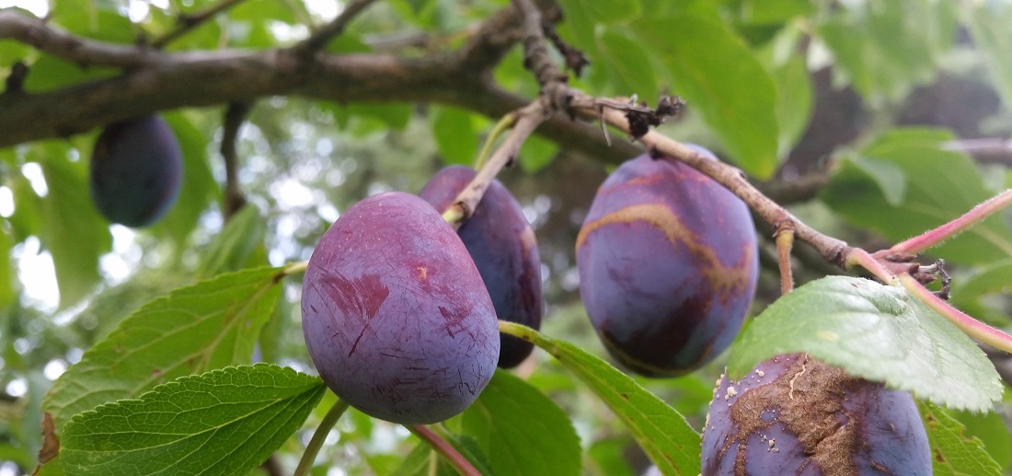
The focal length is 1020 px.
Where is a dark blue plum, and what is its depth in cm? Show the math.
Pixel: (398, 313)
Edge pixels: (361, 202), (437, 421)
Size in pixels = √((437 − 361)² + (421 − 202)²) = 232 px
True size ≈ 4.5 cm
Distance = focal length × true size ÷ size in pixels = 1020 × 4.5 ÷ 232 = 19.8 cm
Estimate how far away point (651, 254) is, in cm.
25.4
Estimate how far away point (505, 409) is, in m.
0.277
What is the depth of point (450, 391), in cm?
19.9
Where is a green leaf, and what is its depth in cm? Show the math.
Pixel: (871, 342)
Edge pixels: (756, 317), (997, 374)
Size in pixels = √((997 − 756)² + (374 − 317)²) = 248 px
True size ≈ 4.2 cm
Distance = focal length × true size ÷ size in pixels = 1020 × 4.2 ÷ 248 = 17.3 cm
